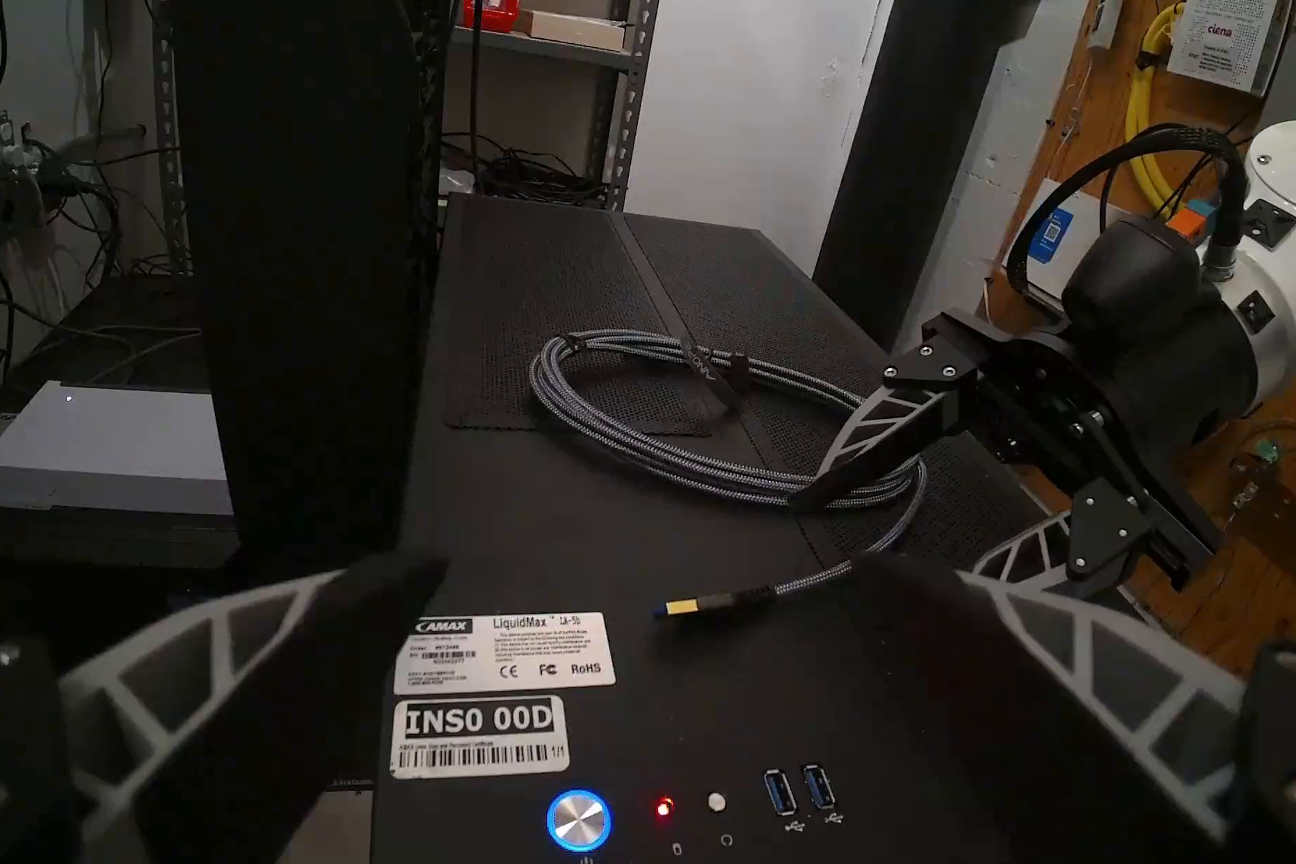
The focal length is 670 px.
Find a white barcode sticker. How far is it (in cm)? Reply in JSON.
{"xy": [508, 735], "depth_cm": 19.5}
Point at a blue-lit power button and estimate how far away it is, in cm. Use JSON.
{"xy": [577, 812], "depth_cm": 17.9}
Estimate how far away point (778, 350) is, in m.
0.473
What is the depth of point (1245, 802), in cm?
4.4
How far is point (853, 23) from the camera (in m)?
1.660
